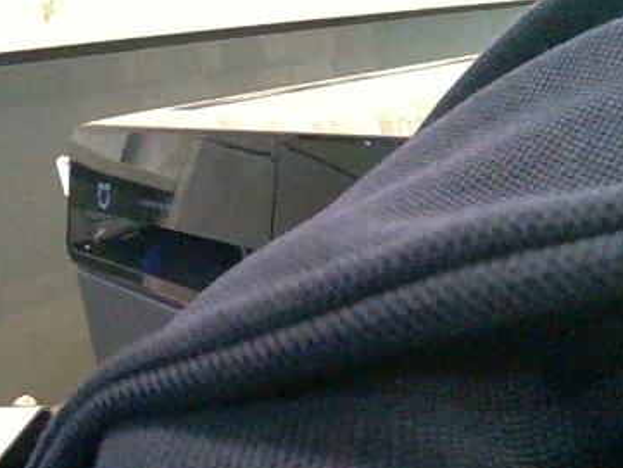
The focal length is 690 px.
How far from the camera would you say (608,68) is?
0.262 ft

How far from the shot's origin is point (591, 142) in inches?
2.80

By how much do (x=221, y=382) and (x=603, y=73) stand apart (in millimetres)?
55

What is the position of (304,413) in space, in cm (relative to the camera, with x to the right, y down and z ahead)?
(-0.1, 1.6, 6.1)

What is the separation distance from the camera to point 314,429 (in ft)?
0.196

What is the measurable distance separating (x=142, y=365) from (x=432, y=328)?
1.11 inches

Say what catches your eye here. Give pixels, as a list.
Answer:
- cloth [459,444]

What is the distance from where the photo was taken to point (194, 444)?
0.200ft

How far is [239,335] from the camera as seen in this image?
64 mm

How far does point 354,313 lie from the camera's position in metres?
0.062

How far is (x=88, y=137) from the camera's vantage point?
438 mm

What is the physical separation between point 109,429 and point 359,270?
3.0 centimetres

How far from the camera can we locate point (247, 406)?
63mm

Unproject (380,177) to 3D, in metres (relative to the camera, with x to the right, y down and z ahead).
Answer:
(0.009, -0.007, 0.093)
